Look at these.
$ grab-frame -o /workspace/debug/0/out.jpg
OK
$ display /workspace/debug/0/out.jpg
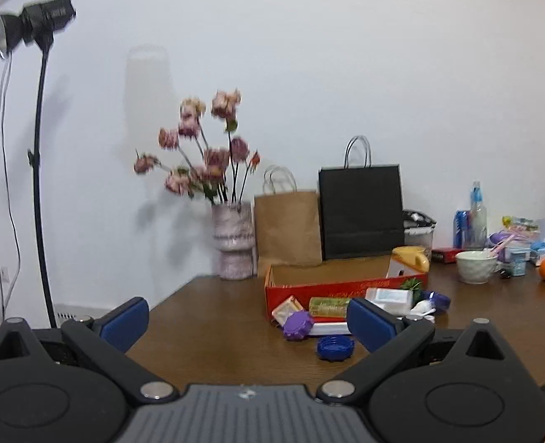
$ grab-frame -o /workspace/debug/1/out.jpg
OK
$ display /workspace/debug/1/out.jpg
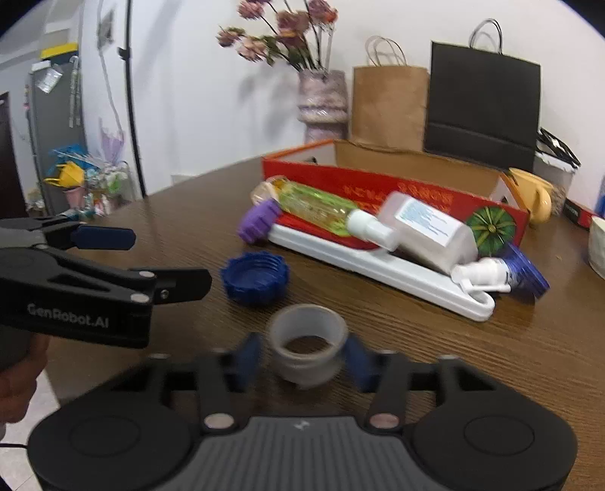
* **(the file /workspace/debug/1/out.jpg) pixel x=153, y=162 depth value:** 52.1 inches.
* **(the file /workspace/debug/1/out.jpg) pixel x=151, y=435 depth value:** 1.8 inches.
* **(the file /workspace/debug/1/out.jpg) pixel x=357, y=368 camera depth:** 4.1 inches.
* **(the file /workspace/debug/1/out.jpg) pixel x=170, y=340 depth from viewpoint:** 7.4 inches.
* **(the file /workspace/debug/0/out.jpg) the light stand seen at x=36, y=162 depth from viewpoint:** 29.4 inches.
